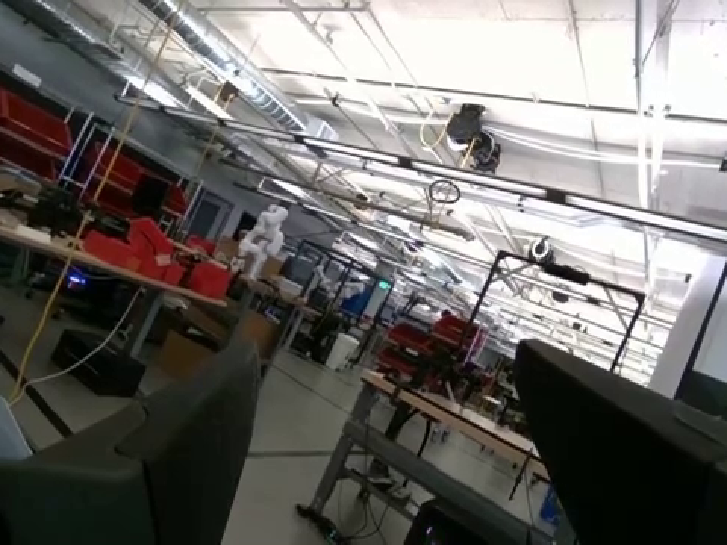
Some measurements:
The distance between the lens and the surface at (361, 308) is 17.2 feet.
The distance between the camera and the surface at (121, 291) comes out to 11.2 feet.
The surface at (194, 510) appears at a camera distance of 0.2 feet.
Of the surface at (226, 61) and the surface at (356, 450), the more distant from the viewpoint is the surface at (226, 61).
